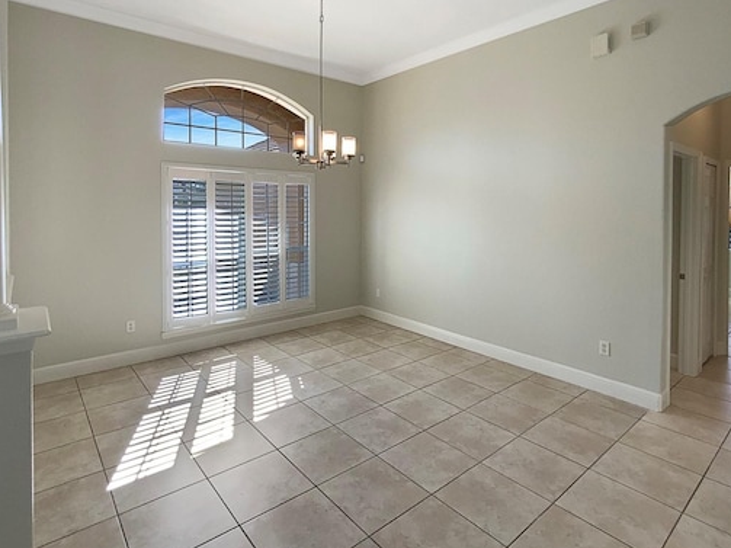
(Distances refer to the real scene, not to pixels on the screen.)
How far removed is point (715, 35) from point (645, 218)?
130 cm

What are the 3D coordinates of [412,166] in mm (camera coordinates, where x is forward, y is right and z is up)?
(5555, 592, 1370)

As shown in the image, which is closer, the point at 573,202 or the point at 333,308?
the point at 573,202

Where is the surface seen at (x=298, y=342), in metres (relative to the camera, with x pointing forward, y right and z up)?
(5.24, -0.83, -0.85)

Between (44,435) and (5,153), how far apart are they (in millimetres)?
2158

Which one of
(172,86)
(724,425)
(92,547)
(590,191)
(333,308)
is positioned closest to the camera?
(92,547)

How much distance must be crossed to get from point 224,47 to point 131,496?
14.9ft

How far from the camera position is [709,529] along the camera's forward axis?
2.14 m

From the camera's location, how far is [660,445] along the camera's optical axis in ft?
9.67

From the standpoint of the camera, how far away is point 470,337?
497 centimetres

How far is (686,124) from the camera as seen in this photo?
3911 millimetres

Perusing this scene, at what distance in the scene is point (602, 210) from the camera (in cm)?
377

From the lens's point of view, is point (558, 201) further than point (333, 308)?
No

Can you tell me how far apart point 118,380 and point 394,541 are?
126 inches

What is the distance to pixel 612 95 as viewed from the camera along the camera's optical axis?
12.0 feet

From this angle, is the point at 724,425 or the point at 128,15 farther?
the point at 128,15

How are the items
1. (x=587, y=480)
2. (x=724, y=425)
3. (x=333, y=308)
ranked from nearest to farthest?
1. (x=587, y=480)
2. (x=724, y=425)
3. (x=333, y=308)

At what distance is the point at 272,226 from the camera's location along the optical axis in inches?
213

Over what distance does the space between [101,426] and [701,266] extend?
5.52 metres

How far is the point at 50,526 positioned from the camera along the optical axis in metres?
2.08

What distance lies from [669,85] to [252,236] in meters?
4.23

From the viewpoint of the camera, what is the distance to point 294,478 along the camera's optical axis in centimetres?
253

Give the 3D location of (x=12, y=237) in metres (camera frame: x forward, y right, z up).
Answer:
(3.70, -3.10, 0.32)
